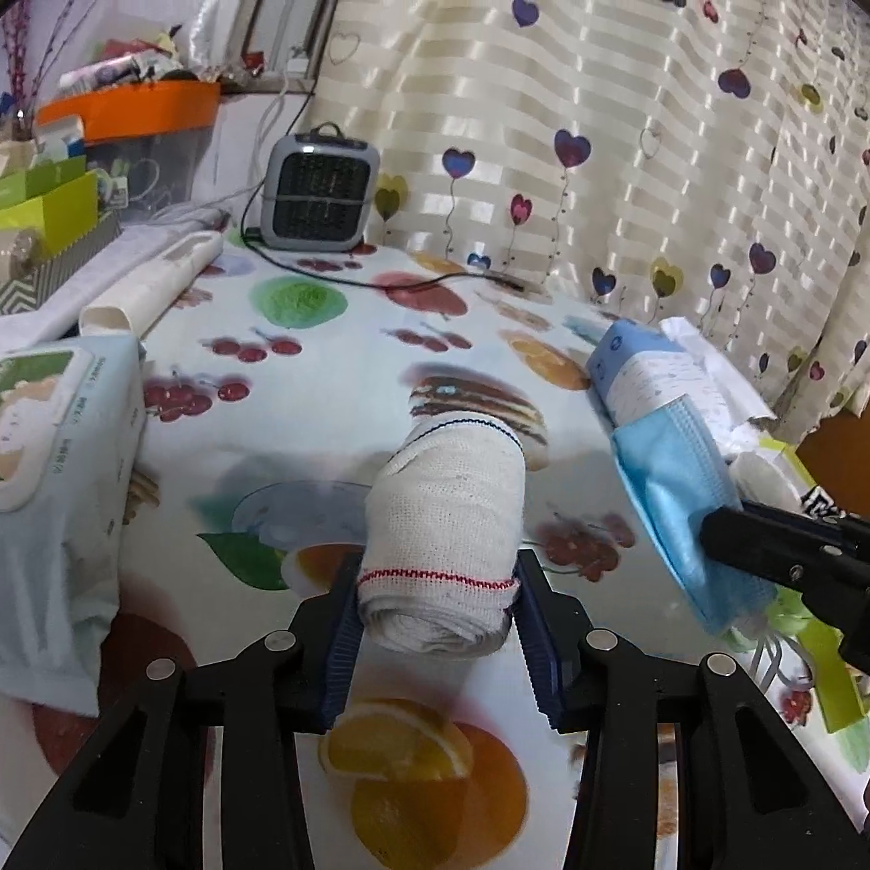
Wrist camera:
Q1. If something struck the blue face mask on its left as seen in the photo, would the blue face mask move toward the middle or the edge of the frame?
A1. the edge

Q2. Suppose the blue face mask and a cup placed at the exact middle of the image trade positions. Which way does the blue face mask travel, left or right?
A2. left

